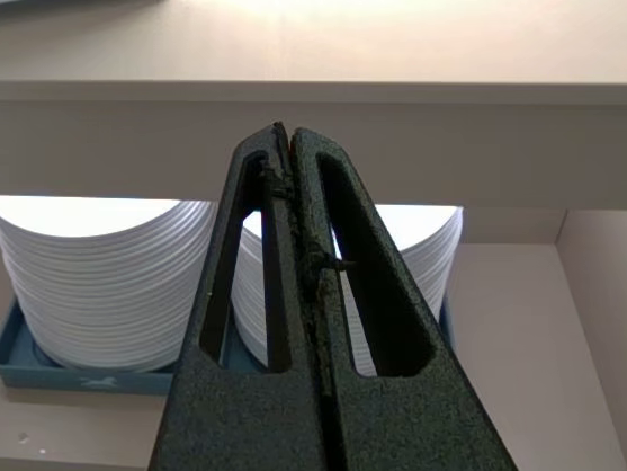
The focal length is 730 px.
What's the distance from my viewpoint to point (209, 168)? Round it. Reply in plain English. It's 46 cm away.
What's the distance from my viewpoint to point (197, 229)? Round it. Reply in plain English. It's 74 cm away.
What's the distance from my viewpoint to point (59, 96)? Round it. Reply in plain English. It's 42 cm away.
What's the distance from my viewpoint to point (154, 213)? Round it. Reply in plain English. It's 69 cm away.
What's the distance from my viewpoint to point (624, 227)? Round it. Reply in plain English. It's 82 cm away.
